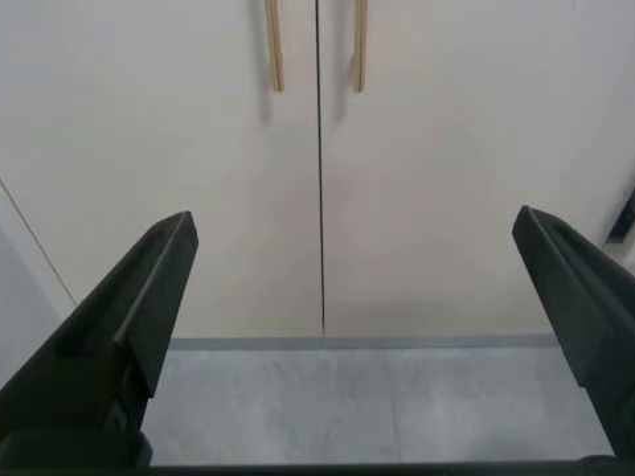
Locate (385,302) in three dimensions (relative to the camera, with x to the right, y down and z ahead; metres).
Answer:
(0.109, 0.103, 0.685)

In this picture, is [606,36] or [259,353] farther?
[259,353]

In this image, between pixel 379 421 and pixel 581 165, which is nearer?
pixel 581 165

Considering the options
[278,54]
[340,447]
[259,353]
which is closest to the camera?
[278,54]

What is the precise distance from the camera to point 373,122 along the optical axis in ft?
1.589

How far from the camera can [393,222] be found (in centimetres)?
57.9

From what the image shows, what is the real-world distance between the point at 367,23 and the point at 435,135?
15.8 centimetres

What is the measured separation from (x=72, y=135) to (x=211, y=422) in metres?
0.509

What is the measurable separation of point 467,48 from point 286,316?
468 millimetres

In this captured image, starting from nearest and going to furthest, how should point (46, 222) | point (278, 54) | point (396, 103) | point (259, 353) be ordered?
1. point (278, 54)
2. point (396, 103)
3. point (46, 222)
4. point (259, 353)

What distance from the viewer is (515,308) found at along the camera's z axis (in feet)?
2.278

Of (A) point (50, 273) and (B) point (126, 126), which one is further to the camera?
(A) point (50, 273)

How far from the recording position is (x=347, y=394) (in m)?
0.774

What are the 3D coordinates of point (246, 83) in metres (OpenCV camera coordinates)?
(-0.074, -0.162, 0.455)

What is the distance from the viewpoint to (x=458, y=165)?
521 millimetres

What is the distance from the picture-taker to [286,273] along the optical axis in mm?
641

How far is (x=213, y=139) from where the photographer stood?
498mm

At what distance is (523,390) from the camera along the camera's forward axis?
2.534 feet

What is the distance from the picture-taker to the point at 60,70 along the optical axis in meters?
0.446

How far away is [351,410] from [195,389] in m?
0.285

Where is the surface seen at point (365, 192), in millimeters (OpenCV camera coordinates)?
(62, -58, 547)

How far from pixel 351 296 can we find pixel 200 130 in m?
0.338

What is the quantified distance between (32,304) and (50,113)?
0.317 metres
